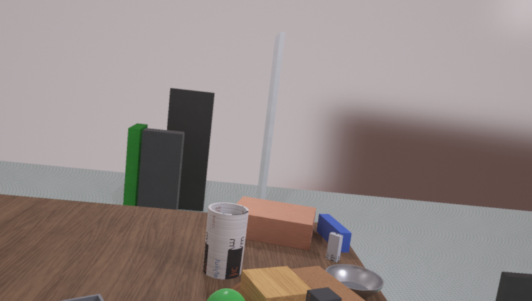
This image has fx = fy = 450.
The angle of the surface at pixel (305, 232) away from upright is 0 degrees.
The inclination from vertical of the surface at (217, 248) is 1 degree.
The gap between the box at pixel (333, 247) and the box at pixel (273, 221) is 4 cm.
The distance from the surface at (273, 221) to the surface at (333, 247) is 13 cm.
